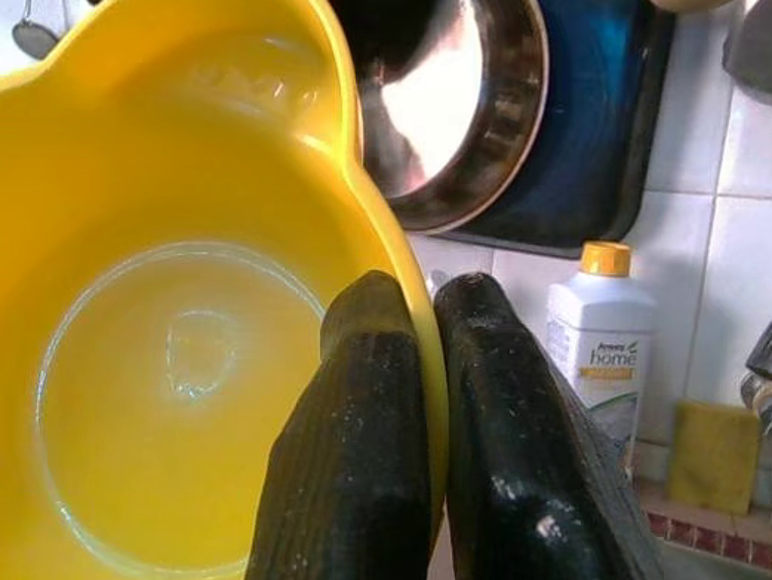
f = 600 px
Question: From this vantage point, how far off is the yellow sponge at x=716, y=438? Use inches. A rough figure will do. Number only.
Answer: 21

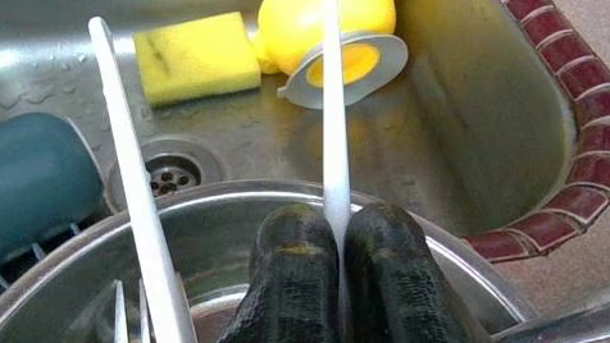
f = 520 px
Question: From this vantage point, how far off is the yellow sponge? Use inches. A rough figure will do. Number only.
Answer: 16

